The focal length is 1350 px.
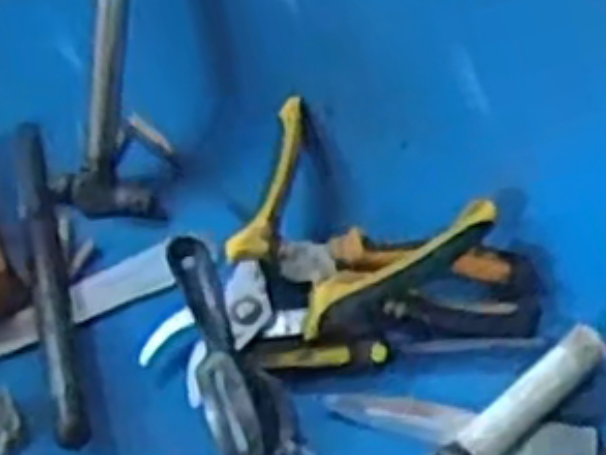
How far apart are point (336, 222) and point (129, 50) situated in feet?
0.521

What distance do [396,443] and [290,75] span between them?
0.215 metres

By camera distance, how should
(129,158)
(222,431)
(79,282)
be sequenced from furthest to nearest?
(129,158) → (79,282) → (222,431)

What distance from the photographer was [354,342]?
699 mm

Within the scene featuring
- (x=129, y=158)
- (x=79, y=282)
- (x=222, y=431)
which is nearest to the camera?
(x=222, y=431)

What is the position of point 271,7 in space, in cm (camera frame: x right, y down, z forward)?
(-1.7, -11.9, 73.1)

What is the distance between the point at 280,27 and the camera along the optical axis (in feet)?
2.424

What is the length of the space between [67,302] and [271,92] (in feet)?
0.559

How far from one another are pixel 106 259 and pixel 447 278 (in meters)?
0.187

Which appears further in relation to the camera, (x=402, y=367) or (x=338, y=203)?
(x=338, y=203)

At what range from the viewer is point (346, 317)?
696 millimetres

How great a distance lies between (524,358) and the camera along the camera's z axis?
0.716 metres

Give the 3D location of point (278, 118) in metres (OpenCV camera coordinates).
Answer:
(-0.014, -0.062, 0.766)

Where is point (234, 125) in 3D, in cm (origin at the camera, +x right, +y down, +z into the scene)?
(-3.9, -5.9, 77.4)

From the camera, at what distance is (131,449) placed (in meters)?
0.677

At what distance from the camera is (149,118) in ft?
2.525

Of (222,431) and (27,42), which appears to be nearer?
(222,431)

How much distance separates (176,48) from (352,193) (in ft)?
0.440

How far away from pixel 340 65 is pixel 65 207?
0.175m

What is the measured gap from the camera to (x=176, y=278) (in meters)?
0.711

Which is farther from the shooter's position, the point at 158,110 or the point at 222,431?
the point at 158,110

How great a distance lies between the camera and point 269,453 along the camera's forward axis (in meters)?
0.655

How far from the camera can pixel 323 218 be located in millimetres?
799
